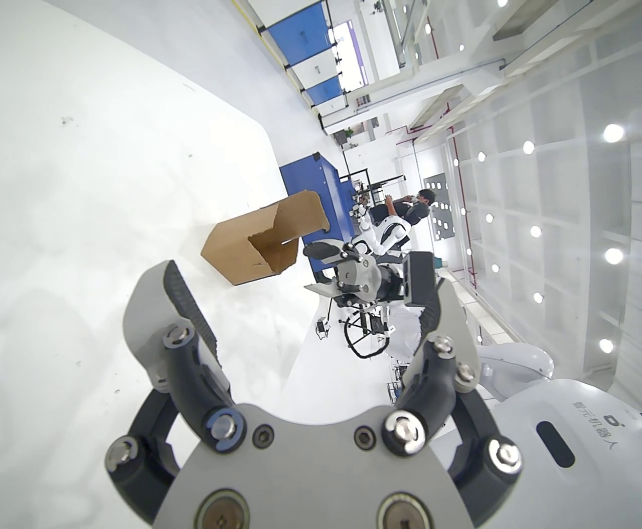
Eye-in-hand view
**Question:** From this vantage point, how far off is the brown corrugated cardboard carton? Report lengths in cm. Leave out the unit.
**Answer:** 33.8

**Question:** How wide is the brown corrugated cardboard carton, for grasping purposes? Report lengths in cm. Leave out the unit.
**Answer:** 10.3

